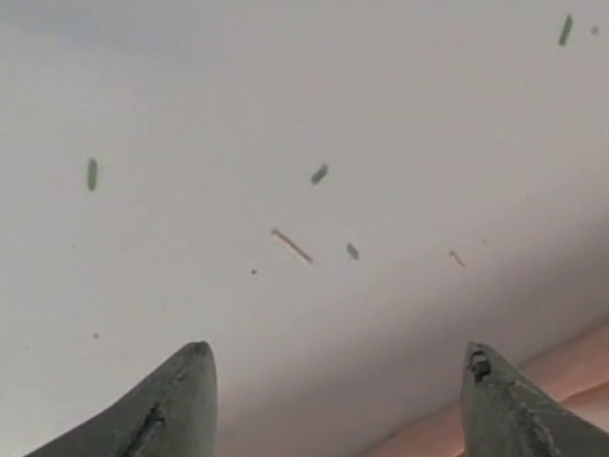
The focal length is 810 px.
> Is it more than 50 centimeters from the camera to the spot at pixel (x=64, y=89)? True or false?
false
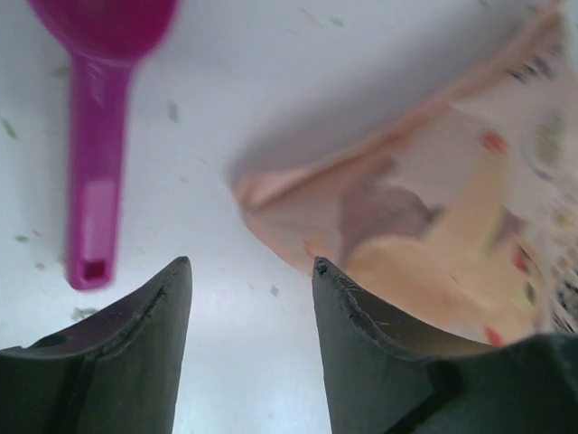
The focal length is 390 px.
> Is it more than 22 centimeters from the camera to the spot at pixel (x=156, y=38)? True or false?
false
